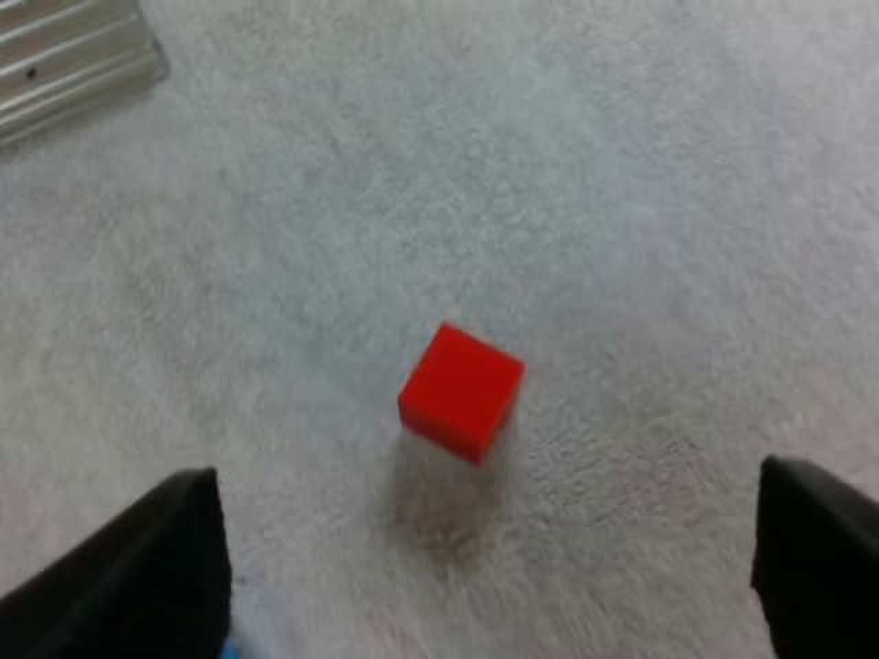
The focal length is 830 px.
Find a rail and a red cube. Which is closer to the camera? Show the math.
Rail: pixel (69, 56), depth: about 41.9 cm
Red cube: pixel (463, 389), depth: about 32.2 cm
Depths: 32.2 < 41.9
Answer: red cube
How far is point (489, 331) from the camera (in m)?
0.379
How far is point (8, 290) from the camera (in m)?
0.383
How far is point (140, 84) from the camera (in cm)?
42.3
